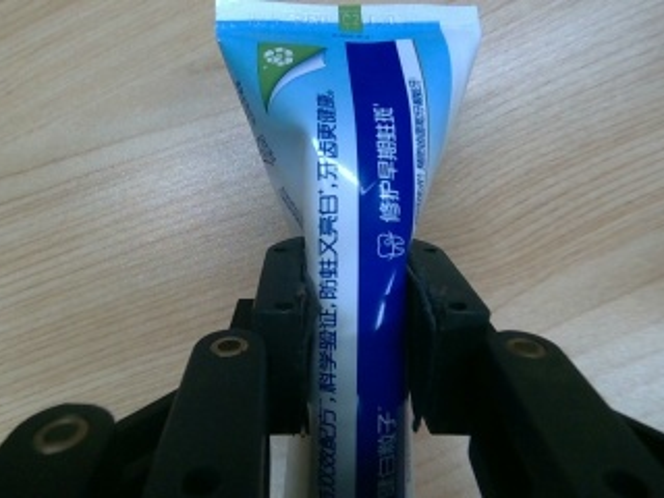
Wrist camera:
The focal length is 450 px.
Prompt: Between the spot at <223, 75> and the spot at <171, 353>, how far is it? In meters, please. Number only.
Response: 0.085

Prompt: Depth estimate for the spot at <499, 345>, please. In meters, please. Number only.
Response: 0.071

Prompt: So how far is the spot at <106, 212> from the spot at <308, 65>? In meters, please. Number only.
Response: 0.087

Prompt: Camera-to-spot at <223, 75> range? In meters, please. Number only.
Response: 0.135

